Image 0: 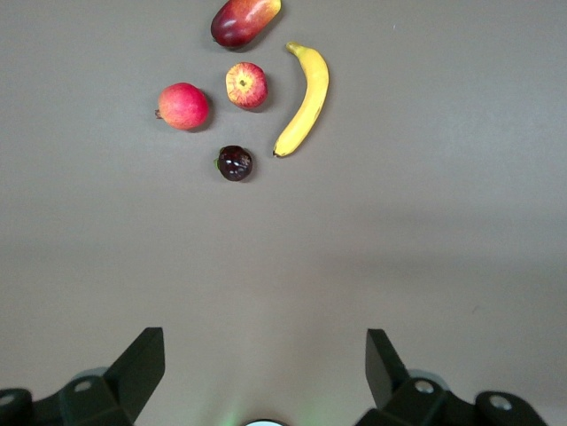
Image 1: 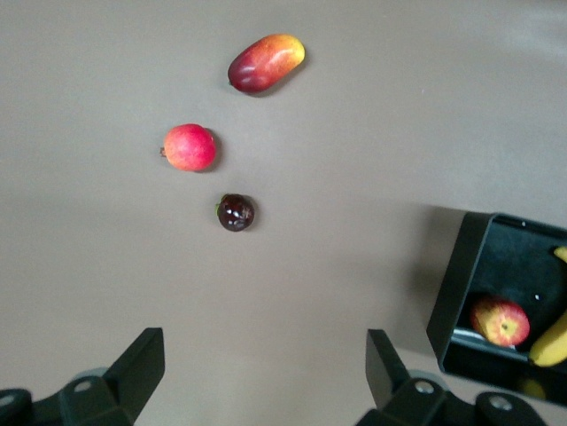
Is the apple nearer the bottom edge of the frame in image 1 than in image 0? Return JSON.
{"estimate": "yes"}
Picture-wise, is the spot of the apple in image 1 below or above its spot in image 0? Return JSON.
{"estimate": "below"}
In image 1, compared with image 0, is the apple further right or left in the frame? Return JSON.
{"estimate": "right"}
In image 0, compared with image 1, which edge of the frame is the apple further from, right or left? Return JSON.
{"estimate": "right"}
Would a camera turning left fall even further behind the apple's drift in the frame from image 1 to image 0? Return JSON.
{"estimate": "no"}
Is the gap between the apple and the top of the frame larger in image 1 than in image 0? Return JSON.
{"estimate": "yes"}
